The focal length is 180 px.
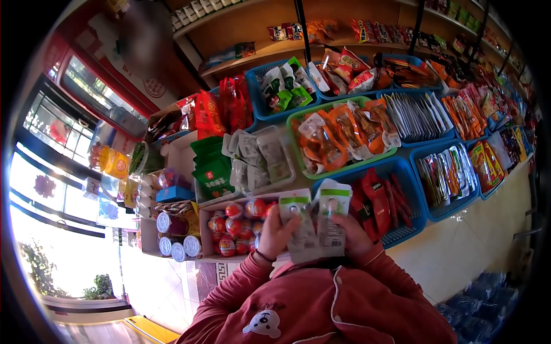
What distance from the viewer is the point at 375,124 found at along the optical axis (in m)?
0.508

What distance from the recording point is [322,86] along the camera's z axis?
56.4 centimetres

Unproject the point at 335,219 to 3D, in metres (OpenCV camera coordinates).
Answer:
(0.125, 0.103, 0.369)

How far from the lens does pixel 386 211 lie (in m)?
0.447

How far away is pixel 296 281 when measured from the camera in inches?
10.23

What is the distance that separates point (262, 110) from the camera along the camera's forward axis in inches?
26.50

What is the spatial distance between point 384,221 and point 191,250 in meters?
0.599

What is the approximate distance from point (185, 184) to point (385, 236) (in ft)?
2.516

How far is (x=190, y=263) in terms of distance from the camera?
4.591ft

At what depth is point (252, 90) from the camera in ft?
2.245

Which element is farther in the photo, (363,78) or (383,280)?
(363,78)

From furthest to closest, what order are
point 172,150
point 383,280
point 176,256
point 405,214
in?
point 172,150 > point 176,256 > point 405,214 > point 383,280

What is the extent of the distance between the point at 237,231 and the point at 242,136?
289 mm

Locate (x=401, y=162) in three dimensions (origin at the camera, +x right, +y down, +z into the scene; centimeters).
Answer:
(37.8, -3.4, 45.4)

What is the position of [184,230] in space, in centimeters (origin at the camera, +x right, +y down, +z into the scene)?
(-35.2, 21.3, 56.2)

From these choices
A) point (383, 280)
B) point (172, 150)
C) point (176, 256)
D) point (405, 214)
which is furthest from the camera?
point (172, 150)

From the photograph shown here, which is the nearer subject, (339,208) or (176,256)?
(339,208)

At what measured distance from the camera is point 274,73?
26.86 inches

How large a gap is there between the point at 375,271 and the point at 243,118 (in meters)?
0.647

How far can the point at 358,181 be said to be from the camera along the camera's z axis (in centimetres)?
45.4

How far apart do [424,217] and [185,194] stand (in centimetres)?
78.4

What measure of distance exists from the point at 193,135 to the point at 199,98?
0.176 metres

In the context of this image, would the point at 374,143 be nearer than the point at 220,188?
Yes
